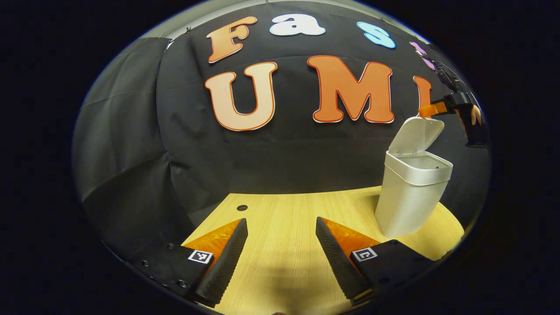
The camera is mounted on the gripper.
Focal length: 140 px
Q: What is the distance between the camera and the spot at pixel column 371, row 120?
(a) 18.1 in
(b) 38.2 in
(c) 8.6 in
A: a
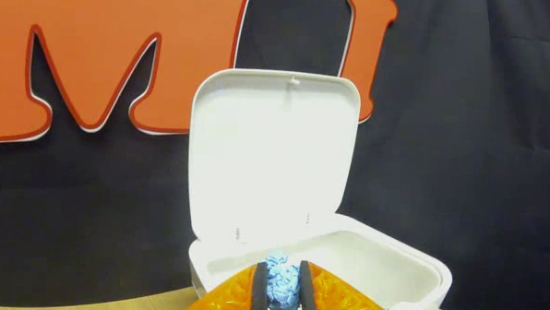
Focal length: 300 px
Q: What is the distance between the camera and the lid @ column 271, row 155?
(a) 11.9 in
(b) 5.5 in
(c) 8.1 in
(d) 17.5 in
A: a
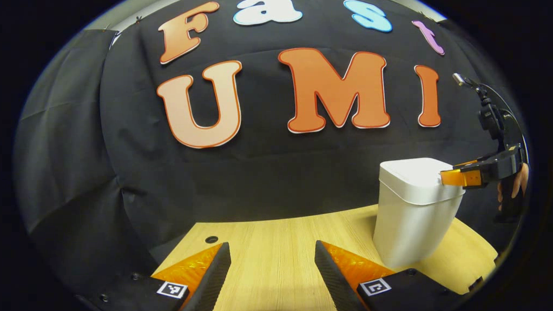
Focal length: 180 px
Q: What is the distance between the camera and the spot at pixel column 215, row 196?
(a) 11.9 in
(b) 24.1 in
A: b
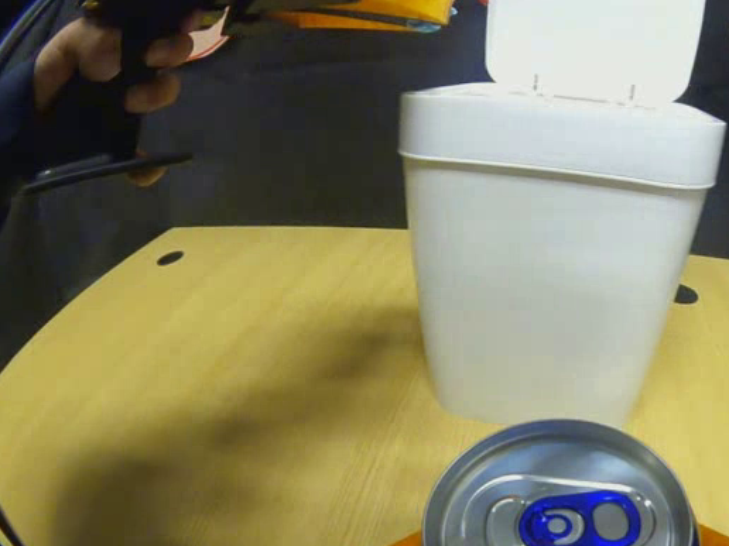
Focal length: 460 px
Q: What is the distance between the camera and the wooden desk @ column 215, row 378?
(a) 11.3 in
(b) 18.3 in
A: b
